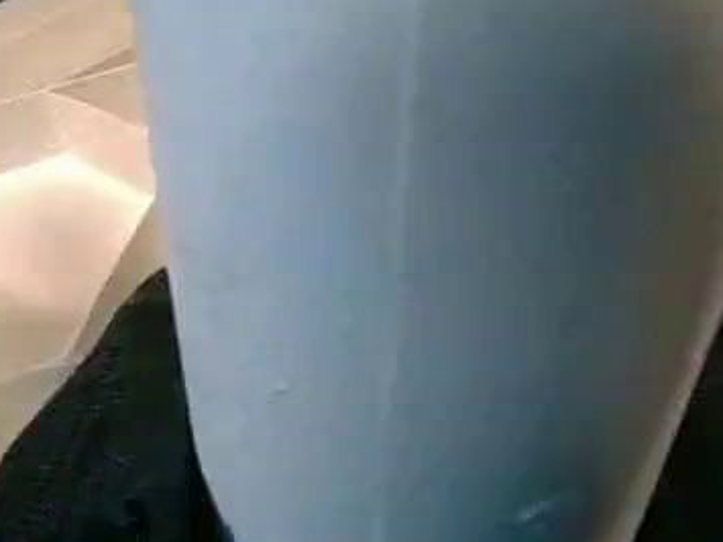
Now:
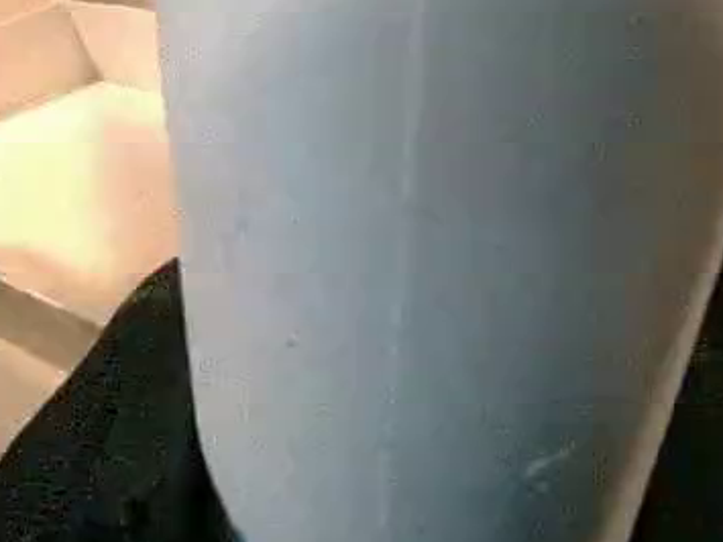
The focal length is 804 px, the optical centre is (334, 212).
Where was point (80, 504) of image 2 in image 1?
on the gripper
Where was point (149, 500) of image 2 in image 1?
on the gripper
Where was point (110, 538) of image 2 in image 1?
on the gripper
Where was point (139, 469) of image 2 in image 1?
on the gripper
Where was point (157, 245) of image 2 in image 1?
hidden
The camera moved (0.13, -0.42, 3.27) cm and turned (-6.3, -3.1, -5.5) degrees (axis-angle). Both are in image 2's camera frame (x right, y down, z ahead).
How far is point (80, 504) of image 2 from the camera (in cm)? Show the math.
Match in image 1: it moves with the camera, so can't triangulate
Depth ≈ 6.3 cm
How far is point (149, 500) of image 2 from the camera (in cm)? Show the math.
Match in image 1: it moves with the camera, so can't triangulate
Depth ≈ 6.5 cm
